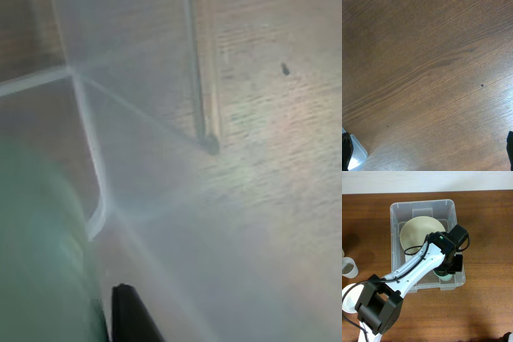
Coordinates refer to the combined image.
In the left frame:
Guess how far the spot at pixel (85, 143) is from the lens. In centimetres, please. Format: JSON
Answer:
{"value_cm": 18.3}
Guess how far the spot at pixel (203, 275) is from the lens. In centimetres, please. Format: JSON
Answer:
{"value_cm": 24.3}
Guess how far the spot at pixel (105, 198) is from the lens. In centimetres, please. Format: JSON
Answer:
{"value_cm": 19.9}
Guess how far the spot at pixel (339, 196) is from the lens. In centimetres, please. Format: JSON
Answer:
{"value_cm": 25.6}
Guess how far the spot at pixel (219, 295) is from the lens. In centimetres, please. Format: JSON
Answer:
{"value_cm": 25.5}
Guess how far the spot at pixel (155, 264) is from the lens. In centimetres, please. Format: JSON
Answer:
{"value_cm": 22.7}
